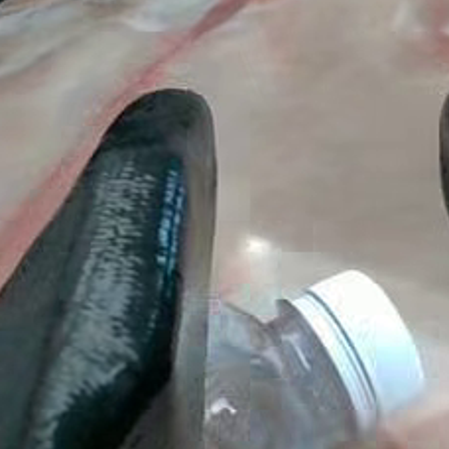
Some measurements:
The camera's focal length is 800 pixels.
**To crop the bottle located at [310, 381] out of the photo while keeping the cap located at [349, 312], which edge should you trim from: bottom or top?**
bottom

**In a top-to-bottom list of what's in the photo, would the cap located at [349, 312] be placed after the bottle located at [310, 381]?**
no

